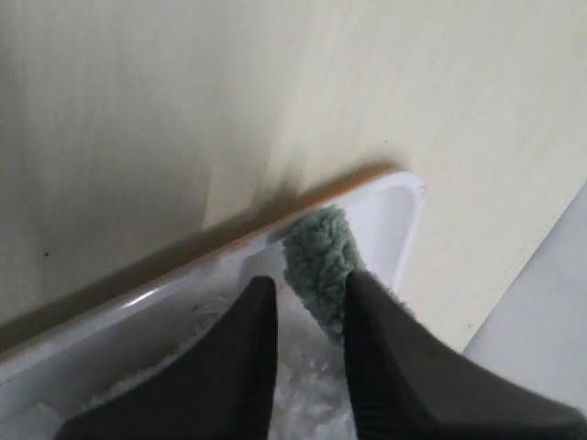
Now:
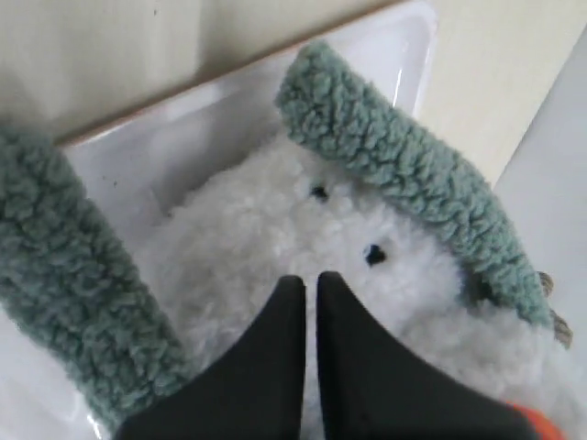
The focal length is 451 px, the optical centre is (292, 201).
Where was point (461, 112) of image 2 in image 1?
[461, 247]
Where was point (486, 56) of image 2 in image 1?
[490, 197]
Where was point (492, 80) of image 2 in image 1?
[497, 215]
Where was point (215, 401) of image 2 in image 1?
on the gripper
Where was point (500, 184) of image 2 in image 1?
[508, 295]
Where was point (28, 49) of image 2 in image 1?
out of view
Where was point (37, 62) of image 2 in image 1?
out of view
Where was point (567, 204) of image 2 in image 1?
[579, 331]
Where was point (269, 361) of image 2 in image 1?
on the gripper
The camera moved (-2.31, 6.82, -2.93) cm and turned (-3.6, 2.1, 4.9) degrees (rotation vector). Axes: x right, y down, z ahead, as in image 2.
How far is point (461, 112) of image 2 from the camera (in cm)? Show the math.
Same point in image 1: (461, 247)
Lens distortion: small
With the camera's turn undone = (461, 247) rotated by (3.6, -2.1, -4.9) degrees = (444, 204)
Shift in y = 204 − 112 = 92 px
Pixels from centre = 204 − 201 = 3 px
Depth = (focal length × move down − pixels from centre × move ahead) ÷ shift = (451 × 6.82 − 3 × (-2.93)) ÷ 92 = (3075.82 − (-8.79)) ÷ 92 = 3084.61 ÷ 92 = 33.5 cm
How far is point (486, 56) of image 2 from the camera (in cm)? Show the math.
Same point in image 1: (490, 197)
Lens distortion: small
With the camera's turn undone = (490, 197) rotated by (3.6, -2.1, -4.9) degrees = (469, 153)
Shift in y = 153 − 56 = 97 px
Pixels from centre = 153 − 201 = -48 px
Depth = (focal length × move down − pixels from centre × move ahead) ÷ shift = (451 × 6.82 − (-48) × (-2.93)) ÷ 97 = (3075.82 − 140.64) ÷ 97 = 2935.18 ÷ 97 = 30.3 cm
